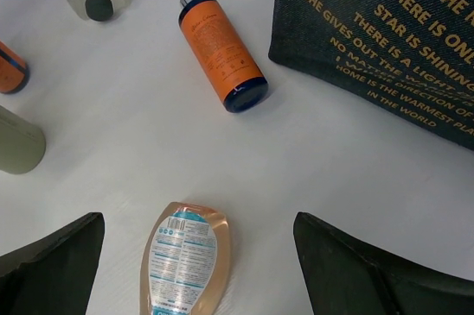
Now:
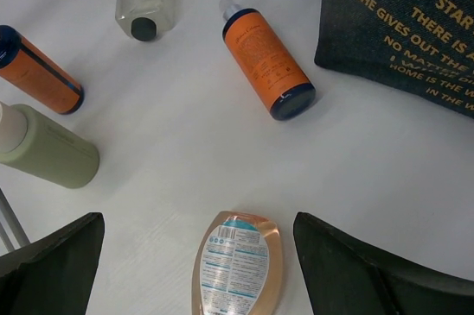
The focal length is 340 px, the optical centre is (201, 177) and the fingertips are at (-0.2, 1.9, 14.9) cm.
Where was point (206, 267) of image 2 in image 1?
[155, 257]
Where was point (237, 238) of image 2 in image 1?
[186, 230]
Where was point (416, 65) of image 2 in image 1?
[358, 66]
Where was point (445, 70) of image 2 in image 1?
[382, 73]
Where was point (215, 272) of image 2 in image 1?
[164, 263]
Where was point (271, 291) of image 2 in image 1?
[218, 281]
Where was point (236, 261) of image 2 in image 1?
[185, 252]
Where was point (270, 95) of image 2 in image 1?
[224, 87]
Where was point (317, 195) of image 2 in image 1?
[268, 189]
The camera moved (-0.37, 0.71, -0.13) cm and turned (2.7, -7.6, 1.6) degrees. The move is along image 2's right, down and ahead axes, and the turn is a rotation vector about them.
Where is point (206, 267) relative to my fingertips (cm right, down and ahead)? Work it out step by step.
Match in image 1: (155, 257)
Lens distortion: small
Without the rotation = (155, 257) rotated by (-2.7, 7.6, -1.6) degrees = (203, 274)
Disparity in y = 274 - 267 = 7 px, too small to triangulate
Depth by eye ≈ 34.2 cm
Right of the camera = (x - centre x) * depth / focal length = (206 - 201) * 34.2 / 340 = 0.5 cm
Down from the camera = (y - centre y) * depth / focal length = (267 - 177) * 34.2 / 340 = 9.1 cm
From the fingertips = (right, down, depth) - fingertips = (0.5, 9.1, 34.2) - (-0.2, 1.9, 14.9) = (0.7, 7.2, 19.3) cm
Between the fingers? no
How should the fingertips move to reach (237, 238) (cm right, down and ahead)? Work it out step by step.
Match in image 1: (186, 230)
Lens distortion: small
Without the rotation = (186, 230) rotated by (-2.7, 7.6, -1.6) degrees = (233, 247)
Disparity in y = 247 - 238 = 9 px, too small to triangulate
Depth by eye ≈ 33.8 cm
Right of the camera = (x - centre x) * depth / focal length = (237 - 201) * 33.8 / 340 = 3.6 cm
Down from the camera = (y - centre y) * depth / focal length = (238 - 177) * 33.8 / 340 = 6.1 cm
From the fingertips = (right, down, depth) - fingertips = (3.6, 6.1, 33.8) - (-0.2, 1.9, 14.9) = (3.8, 4.2, 18.9) cm
Between the fingers? no
